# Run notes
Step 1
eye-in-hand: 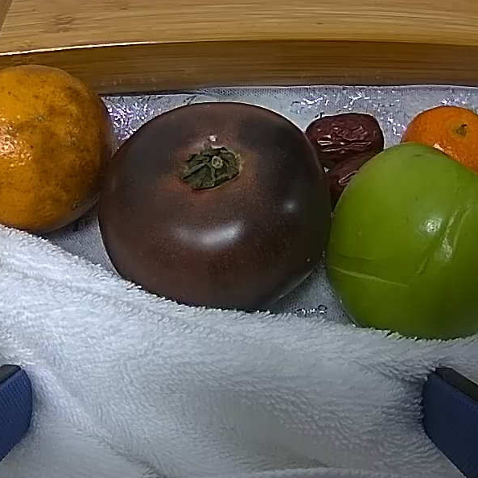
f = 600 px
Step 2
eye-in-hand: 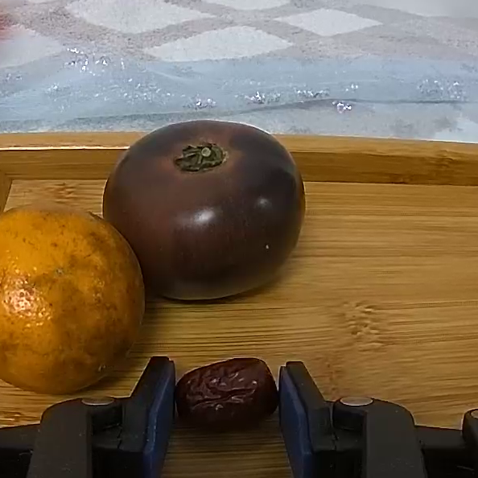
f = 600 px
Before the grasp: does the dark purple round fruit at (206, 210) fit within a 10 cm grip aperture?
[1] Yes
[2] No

[1] Yes

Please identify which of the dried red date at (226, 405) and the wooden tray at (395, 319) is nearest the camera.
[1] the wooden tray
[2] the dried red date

[2] the dried red date

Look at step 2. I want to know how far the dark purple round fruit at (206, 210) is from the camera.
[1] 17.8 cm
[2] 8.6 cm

[1] 17.8 cm

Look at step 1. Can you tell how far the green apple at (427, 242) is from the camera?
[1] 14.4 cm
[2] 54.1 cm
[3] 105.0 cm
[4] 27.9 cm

[1] 14.4 cm

